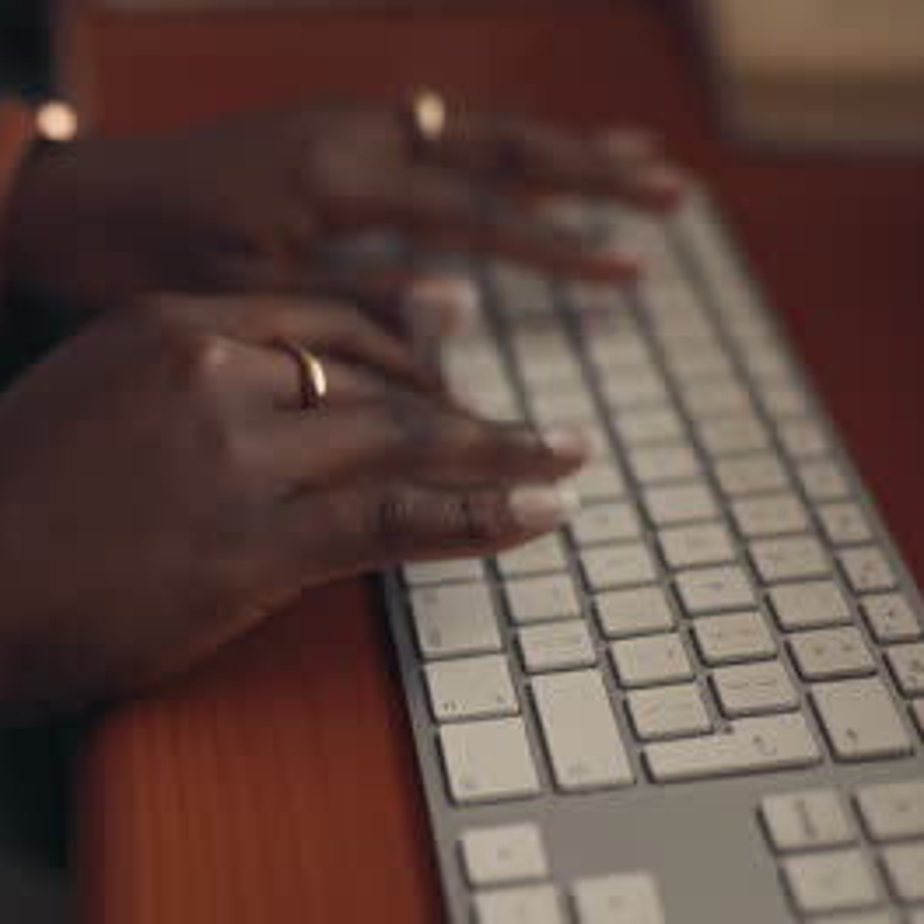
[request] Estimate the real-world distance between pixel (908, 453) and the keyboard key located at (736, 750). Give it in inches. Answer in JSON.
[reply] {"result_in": 5.2}
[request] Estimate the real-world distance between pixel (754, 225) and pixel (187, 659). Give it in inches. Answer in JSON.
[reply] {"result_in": 9.9}
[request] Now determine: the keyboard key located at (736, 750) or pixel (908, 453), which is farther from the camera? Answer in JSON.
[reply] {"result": "pixel (908, 453)"}
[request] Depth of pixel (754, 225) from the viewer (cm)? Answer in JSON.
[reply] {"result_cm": 67.4}
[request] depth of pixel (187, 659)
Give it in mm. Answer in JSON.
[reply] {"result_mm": 511}
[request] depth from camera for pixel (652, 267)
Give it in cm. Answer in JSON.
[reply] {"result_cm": 63.9}
